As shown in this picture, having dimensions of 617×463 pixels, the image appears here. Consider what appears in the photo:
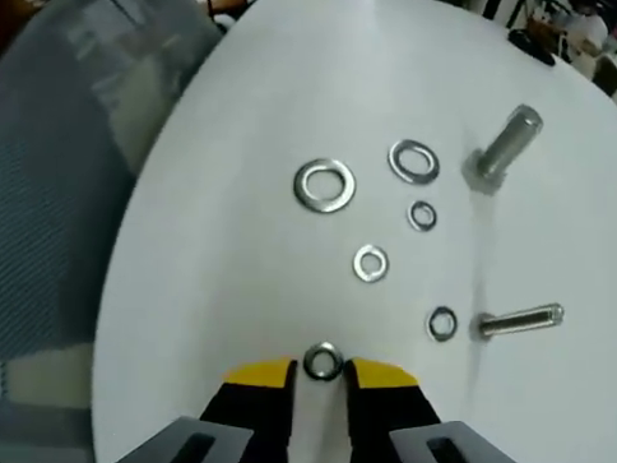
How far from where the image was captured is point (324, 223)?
0.15m

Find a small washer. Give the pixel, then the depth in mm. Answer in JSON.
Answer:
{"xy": [324, 361], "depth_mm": 120}

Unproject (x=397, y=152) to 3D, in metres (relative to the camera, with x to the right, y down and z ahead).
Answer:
(0.058, -0.052, 0.165)

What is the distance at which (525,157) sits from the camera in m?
0.17

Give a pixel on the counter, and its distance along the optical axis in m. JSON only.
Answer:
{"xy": [250, 96], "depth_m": 0.191}

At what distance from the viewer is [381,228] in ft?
0.48

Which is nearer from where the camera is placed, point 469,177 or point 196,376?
point 196,376

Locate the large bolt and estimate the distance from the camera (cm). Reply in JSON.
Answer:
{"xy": [505, 149], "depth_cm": 12.3}

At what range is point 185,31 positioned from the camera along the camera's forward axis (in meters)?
0.22

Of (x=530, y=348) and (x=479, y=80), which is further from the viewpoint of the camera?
(x=479, y=80)

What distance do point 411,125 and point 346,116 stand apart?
4.8 centimetres

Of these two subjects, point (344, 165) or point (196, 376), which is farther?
point (344, 165)

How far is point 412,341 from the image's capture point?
0.12 metres

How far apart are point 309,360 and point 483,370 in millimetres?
98

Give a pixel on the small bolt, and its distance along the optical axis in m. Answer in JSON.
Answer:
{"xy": [516, 318], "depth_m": 0.090}

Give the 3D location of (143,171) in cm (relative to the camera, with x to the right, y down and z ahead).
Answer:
(-12.0, -4.5, 16.8)

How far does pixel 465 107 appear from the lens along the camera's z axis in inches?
7.35

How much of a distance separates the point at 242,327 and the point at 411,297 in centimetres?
8.8

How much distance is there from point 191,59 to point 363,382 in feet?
1.11

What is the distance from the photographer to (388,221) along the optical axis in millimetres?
147

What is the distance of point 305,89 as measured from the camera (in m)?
0.19
